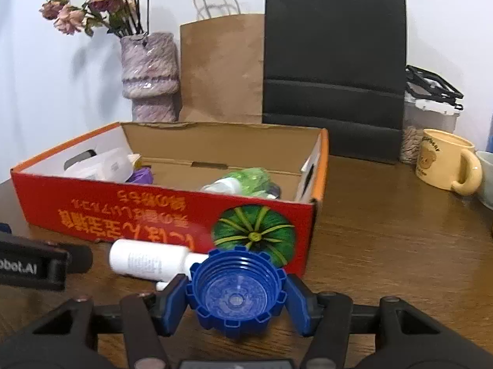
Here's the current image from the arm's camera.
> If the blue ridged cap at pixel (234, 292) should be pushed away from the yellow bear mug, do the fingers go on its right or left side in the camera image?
right
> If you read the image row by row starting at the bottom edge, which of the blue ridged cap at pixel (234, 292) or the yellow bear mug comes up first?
the blue ridged cap
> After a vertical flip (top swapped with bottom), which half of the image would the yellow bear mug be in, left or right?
right
